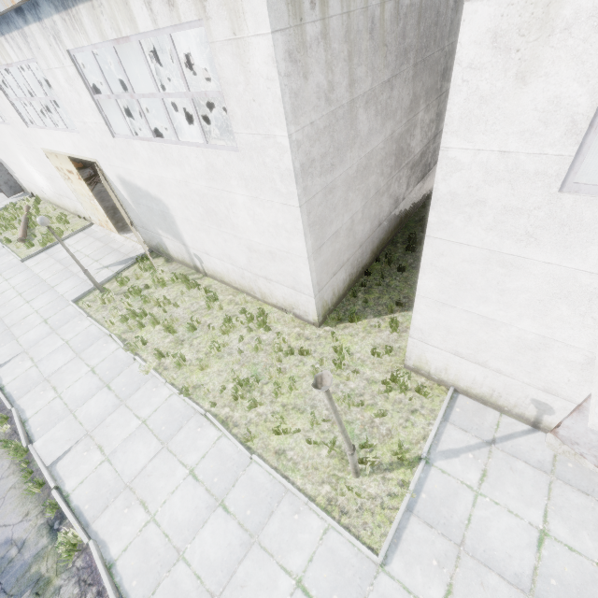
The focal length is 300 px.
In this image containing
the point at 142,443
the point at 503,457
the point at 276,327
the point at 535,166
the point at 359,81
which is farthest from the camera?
the point at 276,327

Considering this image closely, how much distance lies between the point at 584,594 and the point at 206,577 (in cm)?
602

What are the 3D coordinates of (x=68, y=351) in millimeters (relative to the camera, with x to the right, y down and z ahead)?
(-7559, 1733, 9812)

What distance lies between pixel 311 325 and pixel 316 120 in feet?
17.7

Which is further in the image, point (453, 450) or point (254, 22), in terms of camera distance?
point (453, 450)

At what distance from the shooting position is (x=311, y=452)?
6.51 m

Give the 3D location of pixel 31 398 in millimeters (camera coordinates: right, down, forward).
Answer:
(-7806, 2902, 8719)

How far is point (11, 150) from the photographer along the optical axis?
17.5 meters

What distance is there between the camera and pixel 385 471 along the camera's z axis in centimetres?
605

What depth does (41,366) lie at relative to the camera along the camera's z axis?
9.51 meters

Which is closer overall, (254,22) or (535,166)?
(535,166)

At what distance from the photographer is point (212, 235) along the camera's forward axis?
9.29m

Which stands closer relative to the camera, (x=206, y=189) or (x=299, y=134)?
(x=299, y=134)

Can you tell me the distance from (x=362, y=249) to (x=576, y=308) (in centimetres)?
591

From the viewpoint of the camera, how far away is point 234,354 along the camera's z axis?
28.7ft

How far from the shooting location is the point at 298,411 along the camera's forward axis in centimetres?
721

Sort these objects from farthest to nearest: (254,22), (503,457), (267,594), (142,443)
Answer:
(142,443) > (503,457) > (267,594) > (254,22)

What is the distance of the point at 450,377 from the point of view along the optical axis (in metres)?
6.77

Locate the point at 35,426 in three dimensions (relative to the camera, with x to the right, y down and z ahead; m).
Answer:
(-7.06, 3.42, 8.02)

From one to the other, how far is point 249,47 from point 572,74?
4.24 m

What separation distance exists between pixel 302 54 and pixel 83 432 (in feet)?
31.8

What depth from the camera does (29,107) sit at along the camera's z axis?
82.2 feet

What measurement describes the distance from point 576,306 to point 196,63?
32.3 m
